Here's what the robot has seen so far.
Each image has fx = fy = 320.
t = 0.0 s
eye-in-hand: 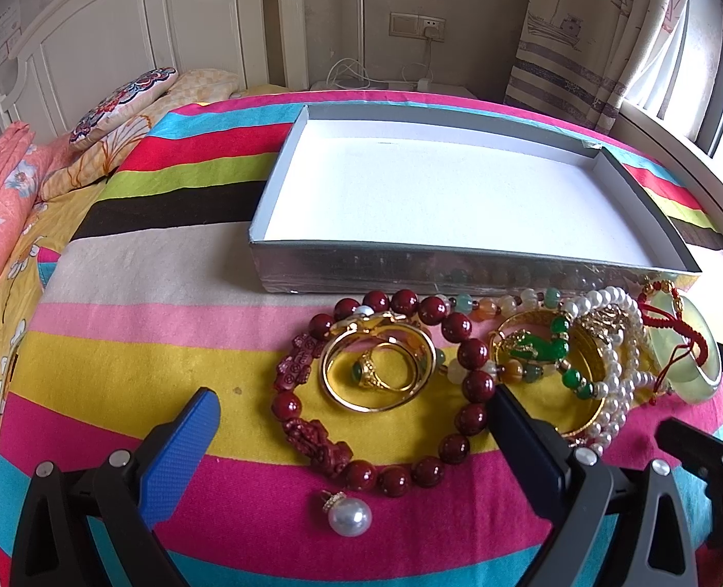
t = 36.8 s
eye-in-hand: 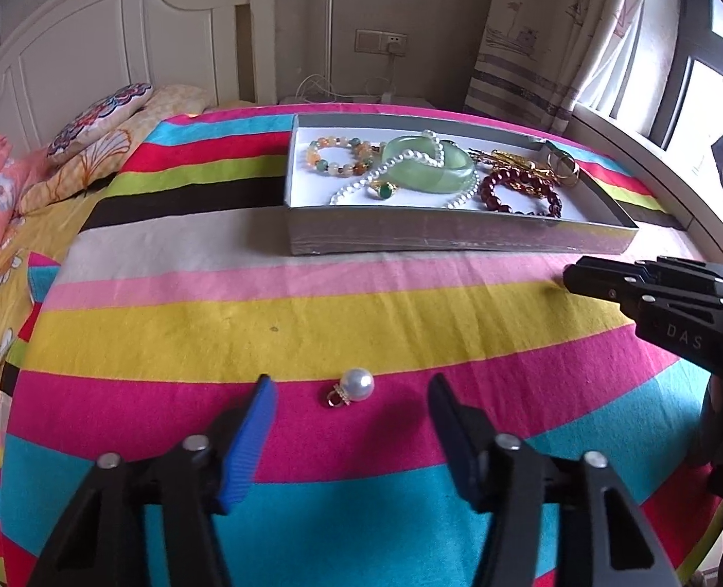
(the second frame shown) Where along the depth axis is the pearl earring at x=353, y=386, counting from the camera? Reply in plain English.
The camera is 12 cm from the pearl earring at x=353, y=386.
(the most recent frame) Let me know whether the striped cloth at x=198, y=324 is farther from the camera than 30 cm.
No
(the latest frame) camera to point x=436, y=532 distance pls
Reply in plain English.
Its depth is about 9 cm.
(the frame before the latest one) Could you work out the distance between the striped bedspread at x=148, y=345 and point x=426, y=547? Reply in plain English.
Close to 15 cm.
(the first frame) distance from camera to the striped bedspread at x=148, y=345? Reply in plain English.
Roughly 12 cm from the viewpoint.
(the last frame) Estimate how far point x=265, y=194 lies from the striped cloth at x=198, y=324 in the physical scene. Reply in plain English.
Looks like 12 cm.
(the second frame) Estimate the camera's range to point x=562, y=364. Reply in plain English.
It's about 14 cm away.
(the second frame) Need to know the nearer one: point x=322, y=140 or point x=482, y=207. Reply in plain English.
Point x=482, y=207 is closer to the camera.
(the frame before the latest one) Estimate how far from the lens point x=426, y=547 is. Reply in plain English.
Point x=426, y=547 sits about 8 cm away.
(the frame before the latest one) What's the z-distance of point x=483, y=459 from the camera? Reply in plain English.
10 cm from the camera.
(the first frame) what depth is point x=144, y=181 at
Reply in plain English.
22 cm.
